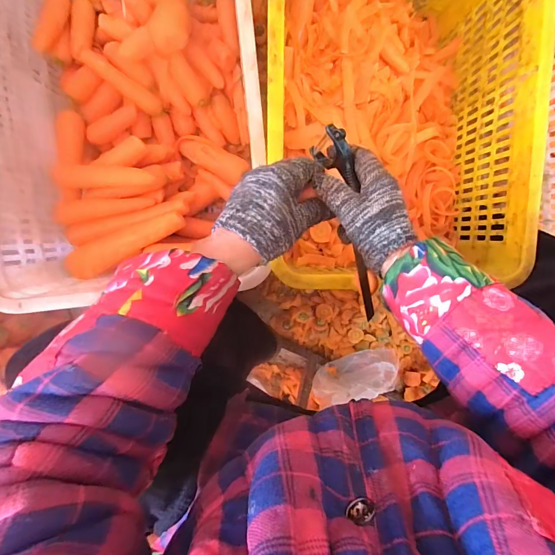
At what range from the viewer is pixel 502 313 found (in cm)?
25.3

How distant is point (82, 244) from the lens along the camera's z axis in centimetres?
57.3

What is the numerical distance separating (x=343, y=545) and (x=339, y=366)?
58.7 centimetres

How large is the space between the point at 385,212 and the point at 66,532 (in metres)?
0.300

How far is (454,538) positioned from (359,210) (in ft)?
0.774

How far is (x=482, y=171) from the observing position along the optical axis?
0.521m

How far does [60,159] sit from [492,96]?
0.698 m

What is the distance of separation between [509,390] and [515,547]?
0.127 metres

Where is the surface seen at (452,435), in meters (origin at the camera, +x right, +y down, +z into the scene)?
(0.118, 0.105, 0.220)

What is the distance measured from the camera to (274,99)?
40.6cm

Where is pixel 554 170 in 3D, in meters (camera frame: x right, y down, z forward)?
(0.475, -0.182, 0.540)

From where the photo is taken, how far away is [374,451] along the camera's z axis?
0.707 ft

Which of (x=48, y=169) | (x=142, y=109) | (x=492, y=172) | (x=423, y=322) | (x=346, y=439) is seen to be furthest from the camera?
(x=142, y=109)

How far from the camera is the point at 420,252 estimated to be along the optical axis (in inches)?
11.20

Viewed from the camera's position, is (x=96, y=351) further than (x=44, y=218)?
No

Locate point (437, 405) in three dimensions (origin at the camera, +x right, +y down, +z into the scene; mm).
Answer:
(167, 131, 340)

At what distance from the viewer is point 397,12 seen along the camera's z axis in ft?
1.839

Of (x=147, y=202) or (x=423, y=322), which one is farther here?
(x=147, y=202)

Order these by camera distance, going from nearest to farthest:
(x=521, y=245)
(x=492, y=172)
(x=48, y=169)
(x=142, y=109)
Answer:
(x=521, y=245), (x=492, y=172), (x=48, y=169), (x=142, y=109)

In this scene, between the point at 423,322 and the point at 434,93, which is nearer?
the point at 423,322

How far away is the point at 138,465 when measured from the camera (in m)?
0.245

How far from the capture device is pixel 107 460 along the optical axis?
22.6 cm

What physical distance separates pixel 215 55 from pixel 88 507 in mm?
642
